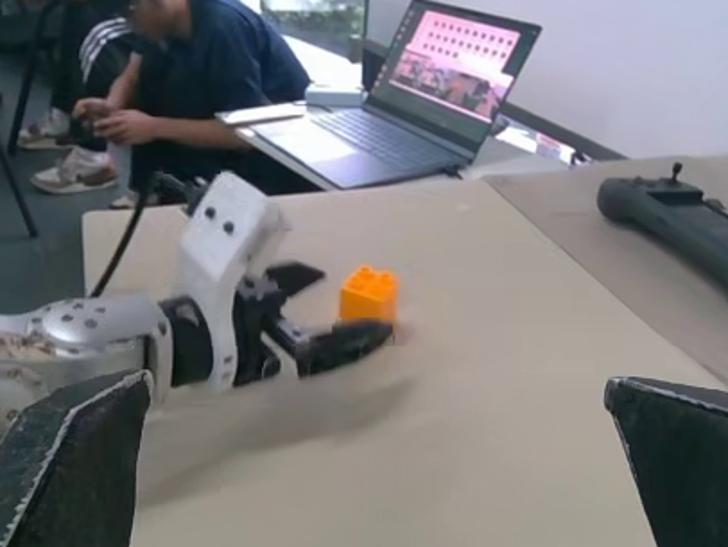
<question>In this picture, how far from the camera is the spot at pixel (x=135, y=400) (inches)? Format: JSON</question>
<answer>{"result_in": 3.6}</answer>
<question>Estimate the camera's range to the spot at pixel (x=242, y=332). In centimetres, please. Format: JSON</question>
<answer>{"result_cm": 38.9}</answer>
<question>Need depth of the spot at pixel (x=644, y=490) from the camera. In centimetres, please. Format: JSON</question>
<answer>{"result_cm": 9.6}</answer>
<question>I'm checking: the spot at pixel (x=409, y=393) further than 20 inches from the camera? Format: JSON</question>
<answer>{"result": false}</answer>
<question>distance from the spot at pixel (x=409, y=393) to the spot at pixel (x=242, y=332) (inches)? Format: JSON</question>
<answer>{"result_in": 4.5}</answer>
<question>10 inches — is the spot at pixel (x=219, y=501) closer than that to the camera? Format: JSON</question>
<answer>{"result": false}</answer>
